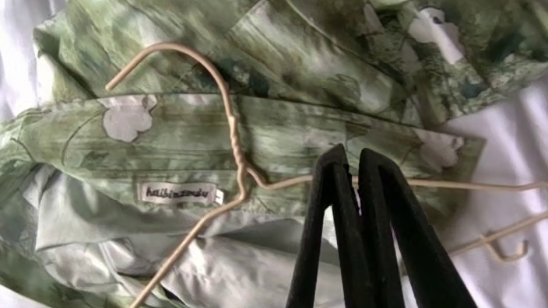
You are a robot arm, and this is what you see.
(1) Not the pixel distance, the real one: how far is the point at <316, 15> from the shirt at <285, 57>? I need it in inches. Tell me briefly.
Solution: The straight-line distance between the point at <316, 15> and the shirt at <285, 57> is 1.3 inches.
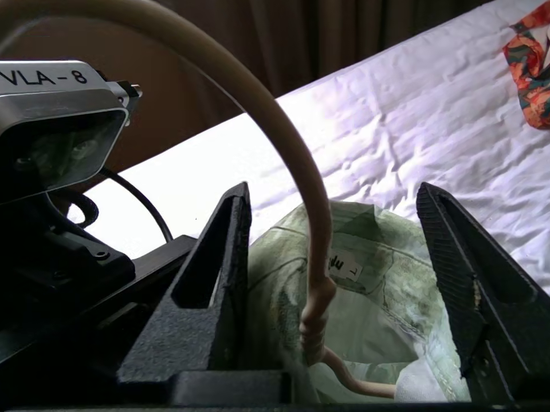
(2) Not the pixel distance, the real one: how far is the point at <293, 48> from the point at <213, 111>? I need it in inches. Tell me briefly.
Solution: The straight-line distance between the point at <293, 48> and the point at <213, 111> is 18.2 inches.
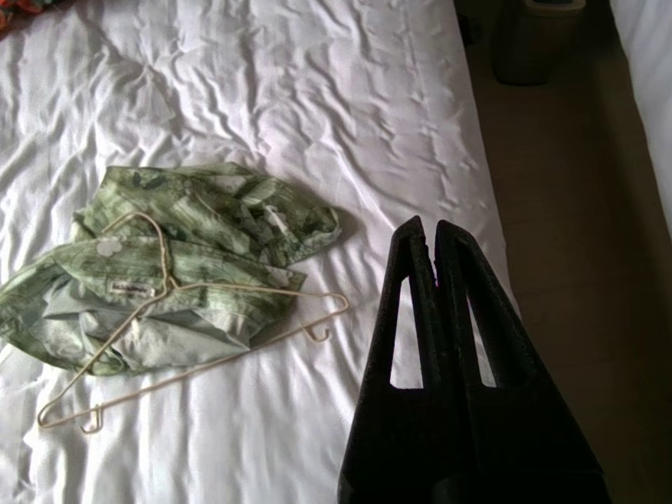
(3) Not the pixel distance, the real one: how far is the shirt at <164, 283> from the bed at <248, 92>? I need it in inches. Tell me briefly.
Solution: The straight-line distance between the shirt at <164, 283> and the bed at <248, 92> is 13.3 inches.
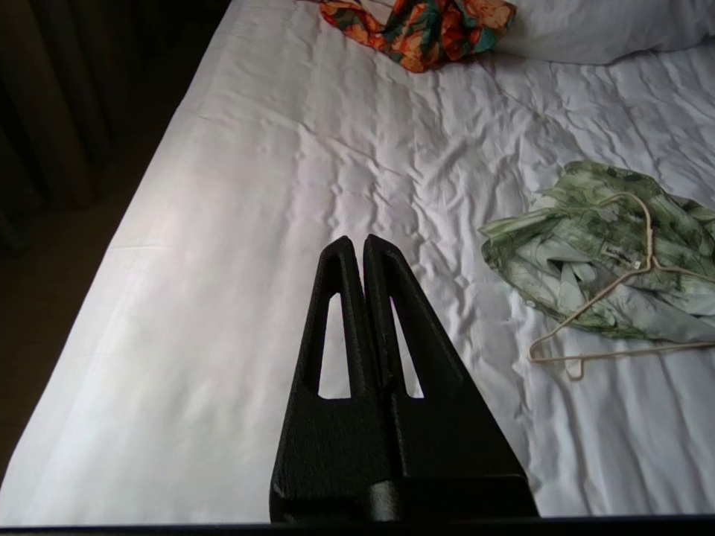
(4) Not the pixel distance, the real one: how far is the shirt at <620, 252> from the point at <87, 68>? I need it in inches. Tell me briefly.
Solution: The straight-line distance between the shirt at <620, 252> and the point at <87, 68> is 52.3 inches.
